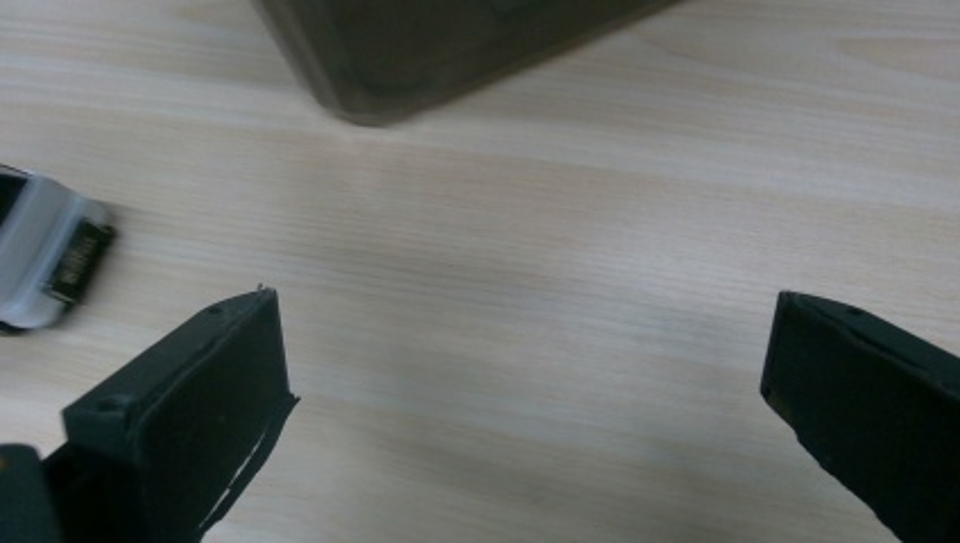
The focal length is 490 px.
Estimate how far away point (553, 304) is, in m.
0.13
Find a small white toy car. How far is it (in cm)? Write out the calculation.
Pixel: (55, 222)
Endpoints: (57, 184), (57, 317)
Apparent size = 317 - 184 = 133 px
Actual size ≈ 3.7 cm
Depth = focal length × actual size / apparent size = 490 × 3.7 / 133 = 13.6 cm
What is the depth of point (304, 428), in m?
0.12
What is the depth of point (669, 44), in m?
0.17
